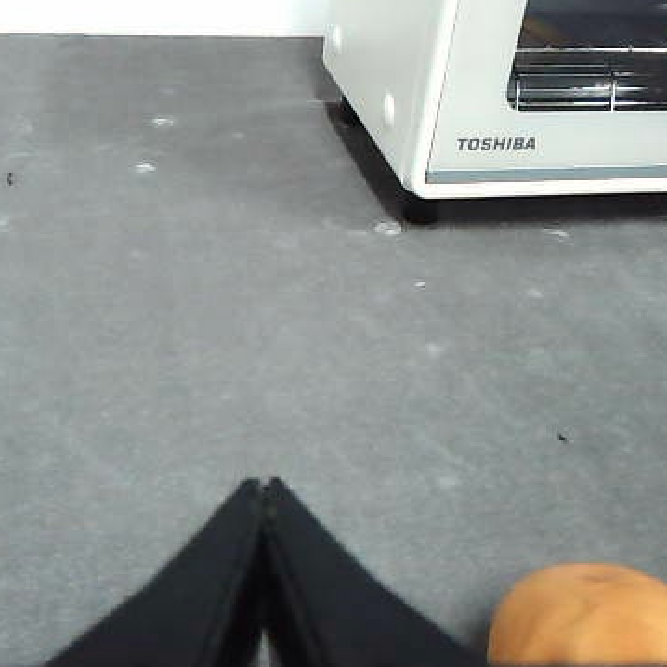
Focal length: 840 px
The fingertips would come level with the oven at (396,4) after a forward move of 36 centimeters.
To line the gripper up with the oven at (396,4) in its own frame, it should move 7 centimeters to the right and 8 centimeters up.
